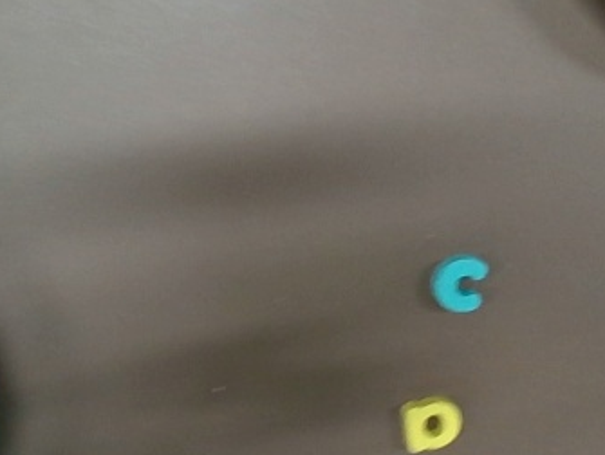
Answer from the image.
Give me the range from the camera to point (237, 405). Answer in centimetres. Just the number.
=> 31.4
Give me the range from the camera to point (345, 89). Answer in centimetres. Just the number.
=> 29.3
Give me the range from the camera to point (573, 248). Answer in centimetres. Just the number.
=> 32.2
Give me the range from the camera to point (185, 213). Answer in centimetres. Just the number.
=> 29.3
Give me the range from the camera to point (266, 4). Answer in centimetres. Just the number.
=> 28.2
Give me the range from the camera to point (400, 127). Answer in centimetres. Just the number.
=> 29.9
